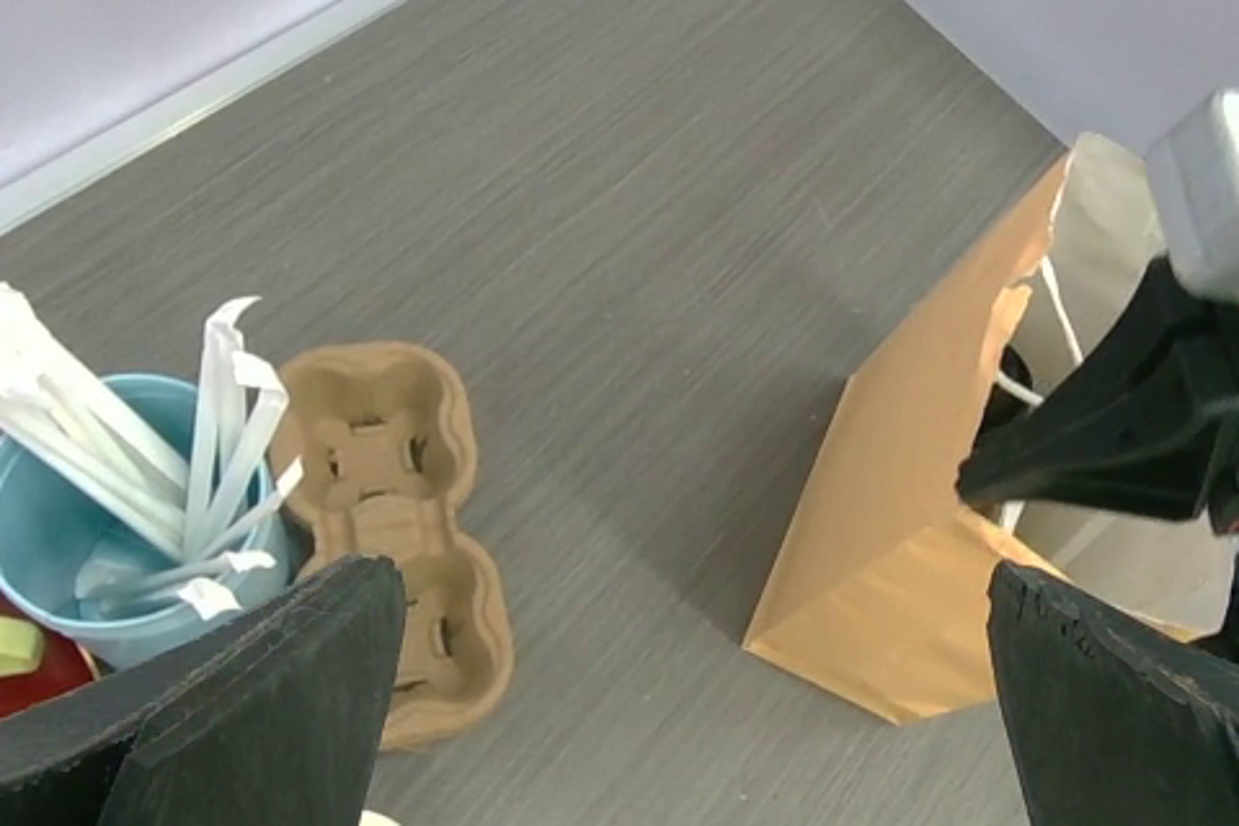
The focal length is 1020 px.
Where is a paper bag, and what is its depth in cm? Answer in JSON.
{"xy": [876, 597], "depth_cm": 46.6}
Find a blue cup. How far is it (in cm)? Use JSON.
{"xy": [37, 533], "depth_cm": 42.1}
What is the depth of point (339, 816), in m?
0.123
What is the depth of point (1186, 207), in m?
0.229
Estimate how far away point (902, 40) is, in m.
0.848
